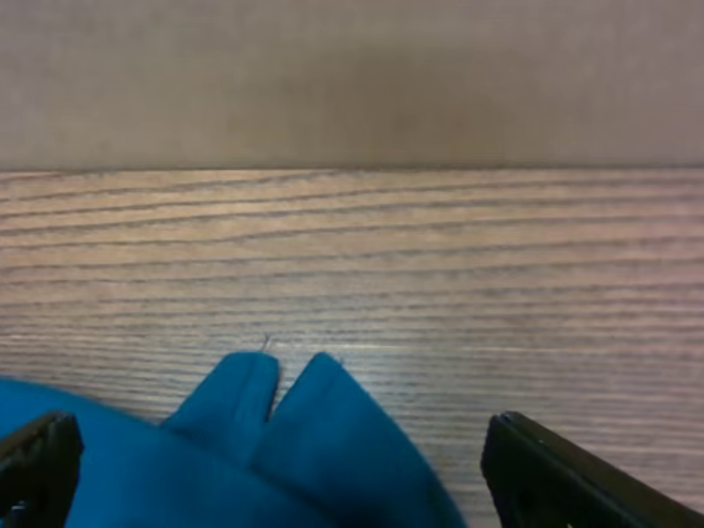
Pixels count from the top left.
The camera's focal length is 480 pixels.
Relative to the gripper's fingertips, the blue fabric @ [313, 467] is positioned 0.4 inches to the right, 2.0 inches down and 1.5 inches forward.
